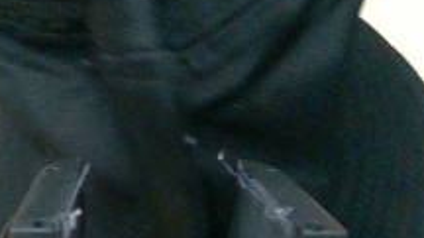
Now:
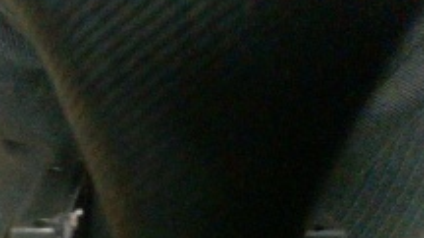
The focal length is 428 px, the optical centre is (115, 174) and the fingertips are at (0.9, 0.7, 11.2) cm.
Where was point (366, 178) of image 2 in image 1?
[364, 178]
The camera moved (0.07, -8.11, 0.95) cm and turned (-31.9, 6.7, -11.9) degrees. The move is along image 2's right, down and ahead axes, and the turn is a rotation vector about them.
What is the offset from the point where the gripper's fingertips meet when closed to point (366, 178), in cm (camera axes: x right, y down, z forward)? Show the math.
Same point in image 1: (364, 178)
Lens distortion: small
With the camera's turn undone = (364, 178) rotated by (31.9, -6.7, 11.9) degrees = (346, -22)
Parallax in y = -22 − 178 = -200 px
Pixels from centre = -22 − 174 = -196 px
Depth = (focal length × move down − pixels from centre × move ahead) / parallax = (428 × (-8.11) − (-196) × 0.95) / (-200) = (-3471.08 − (-186.2)) / (-200) = -3284.88 / (-200) = 16.4 cm
Right of the camera = (x − centre x) × depth / focal length = (366 − 115) × 16.4 / 428 = 9.6 cm
Down from the camera = (y − centre y) × depth / focal length = (178 − 174) × 16.4 / 428 = 0.2 cm
Offset = (right, down, depth) − fingertips = (9.6, 0.2, 16.4) − (0.9, 0.7, 11.2) = (8.7, -0.5, 5.2) cm
Would the fingertips close on that exact spot? no
